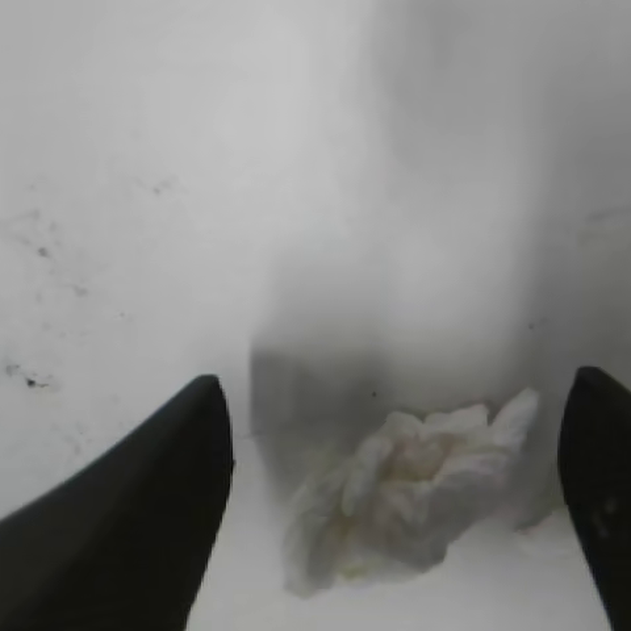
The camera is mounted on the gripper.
What would you say the width of the paper wad is?
4.7 centimetres
